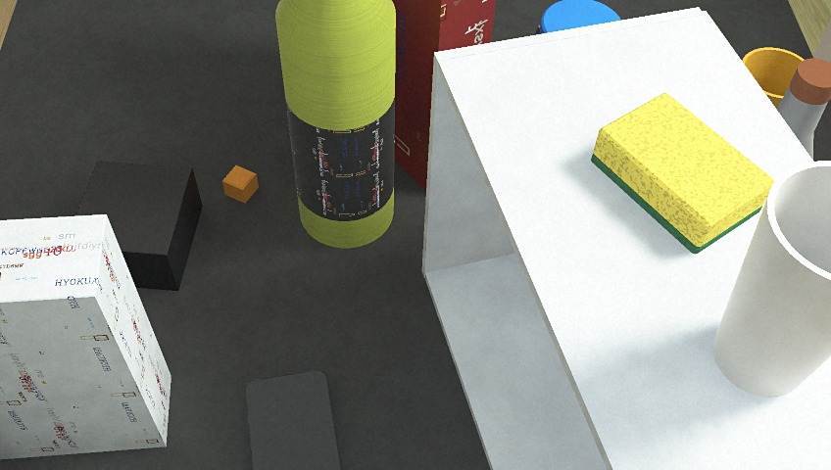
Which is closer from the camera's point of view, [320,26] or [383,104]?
[320,26]

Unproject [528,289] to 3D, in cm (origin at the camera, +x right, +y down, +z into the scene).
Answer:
(9.9, 4.8, 79.1)

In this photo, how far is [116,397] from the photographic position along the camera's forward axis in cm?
63.2

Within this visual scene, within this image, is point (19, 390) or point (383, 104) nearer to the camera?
point (19, 390)

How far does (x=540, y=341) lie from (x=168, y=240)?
32.3cm

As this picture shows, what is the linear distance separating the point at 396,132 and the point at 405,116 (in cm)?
3.5

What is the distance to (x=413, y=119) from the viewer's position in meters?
0.812

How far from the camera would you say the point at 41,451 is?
69.0 centimetres

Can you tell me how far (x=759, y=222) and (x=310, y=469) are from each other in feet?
1.363

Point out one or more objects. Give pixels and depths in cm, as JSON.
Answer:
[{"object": "cube", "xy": [240, 184], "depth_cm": 83.5}, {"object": "cup", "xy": [782, 290], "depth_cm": 38.6}]

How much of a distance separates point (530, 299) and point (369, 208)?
16.0 centimetres

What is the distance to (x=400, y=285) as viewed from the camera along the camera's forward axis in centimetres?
80.0

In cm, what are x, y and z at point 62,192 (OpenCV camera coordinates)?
(-33.3, -4.0, 85.3)

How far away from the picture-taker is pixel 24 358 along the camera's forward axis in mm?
580

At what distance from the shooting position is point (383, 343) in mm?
765

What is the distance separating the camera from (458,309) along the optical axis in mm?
777

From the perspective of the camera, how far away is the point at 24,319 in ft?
1.785

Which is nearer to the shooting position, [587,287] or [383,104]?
[587,287]
